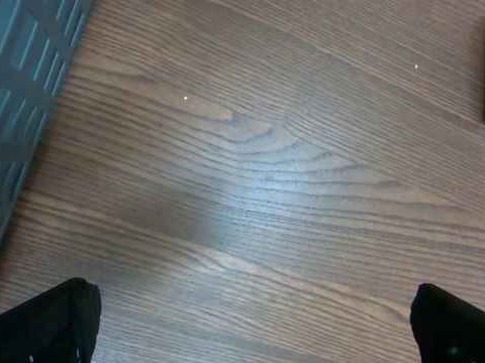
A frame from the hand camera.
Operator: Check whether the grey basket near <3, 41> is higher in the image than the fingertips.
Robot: yes
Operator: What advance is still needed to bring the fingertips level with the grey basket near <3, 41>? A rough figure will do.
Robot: 8 centimeters
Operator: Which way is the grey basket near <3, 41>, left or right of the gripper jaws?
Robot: left
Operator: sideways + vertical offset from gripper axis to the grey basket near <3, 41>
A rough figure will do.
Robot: left 10 centimeters, up 7 centimeters
